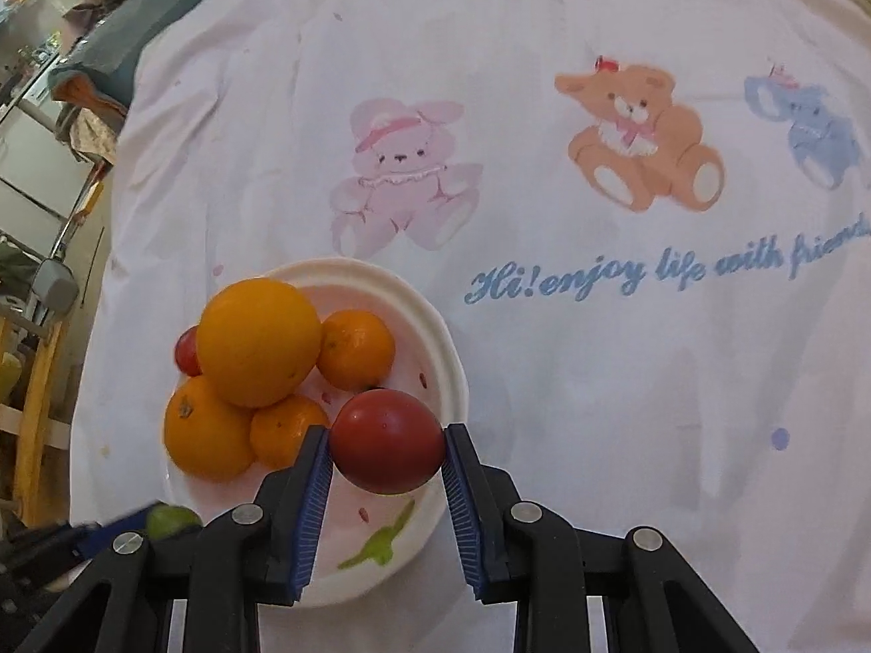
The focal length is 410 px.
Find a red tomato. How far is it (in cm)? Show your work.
Position in the image: (386, 441)
Edge pixels: (338, 415), (437, 470)
Size in the image = √((437 - 338)² + (470 - 415)²) = 113 px
True size ≈ 3.2 cm
Distance from the camera = focal length · true size / size in the image = 410 · 3.2 / 113 = 11.6 cm
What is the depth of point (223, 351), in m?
0.175
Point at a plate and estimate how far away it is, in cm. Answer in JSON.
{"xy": [371, 534], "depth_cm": 18.9}
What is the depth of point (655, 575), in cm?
5.5
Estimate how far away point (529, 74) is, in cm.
25.1
